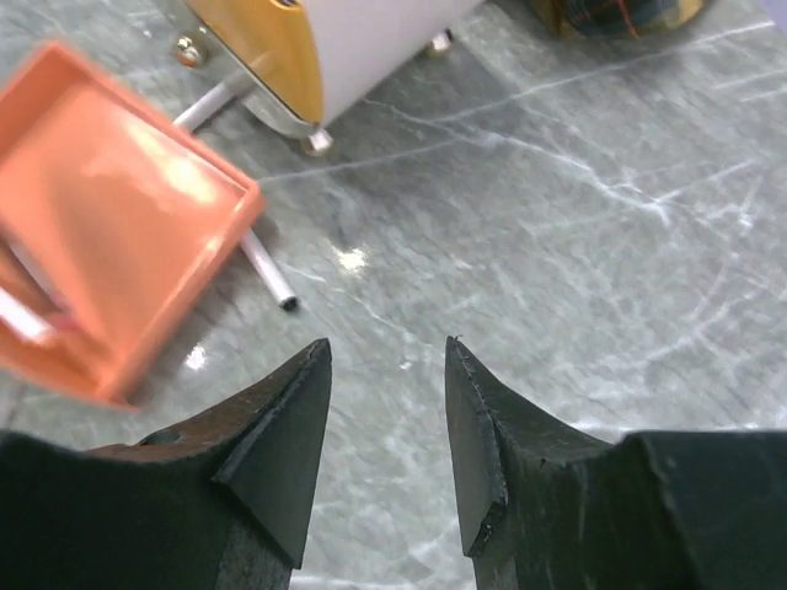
range to the orange tray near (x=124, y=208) from gripper tips: 0.272 m
lateral gap from the gripper to the plaid cloth near (x=567, y=17): Right by 0.129 m
TCP to the plaid cloth near (x=567, y=17) along tool axis: 0.317 m
